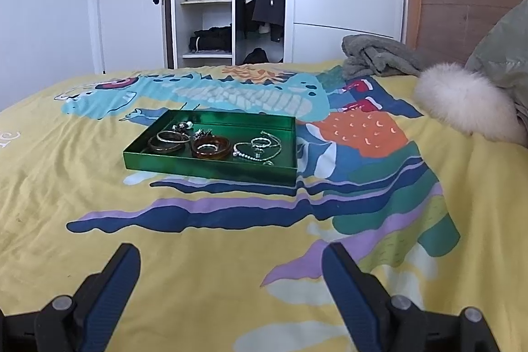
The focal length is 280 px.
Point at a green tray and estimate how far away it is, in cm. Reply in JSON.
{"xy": [208, 172], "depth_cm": 45.6}
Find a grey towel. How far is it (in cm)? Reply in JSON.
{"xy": [379, 56], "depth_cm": 75.8}
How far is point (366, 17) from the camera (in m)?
1.345
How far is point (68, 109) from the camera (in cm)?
78.8
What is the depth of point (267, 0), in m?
1.457
